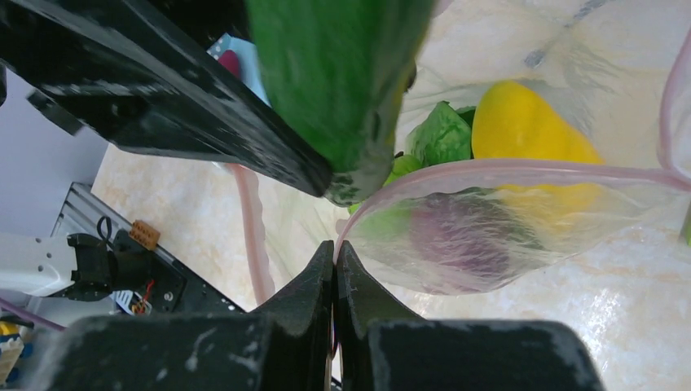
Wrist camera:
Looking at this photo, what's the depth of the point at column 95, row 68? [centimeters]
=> 8.4
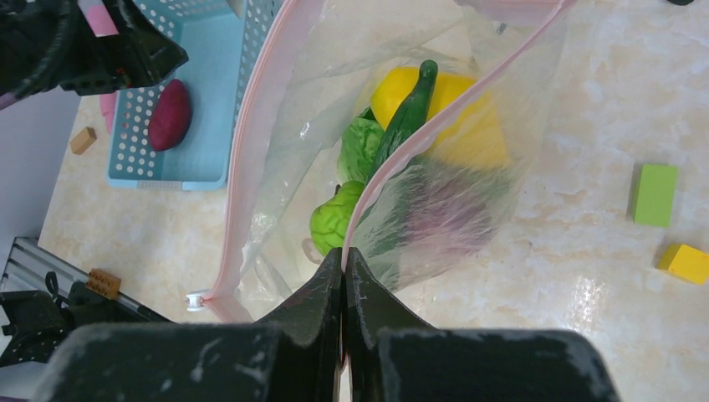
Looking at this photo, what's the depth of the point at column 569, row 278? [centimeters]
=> 34.4
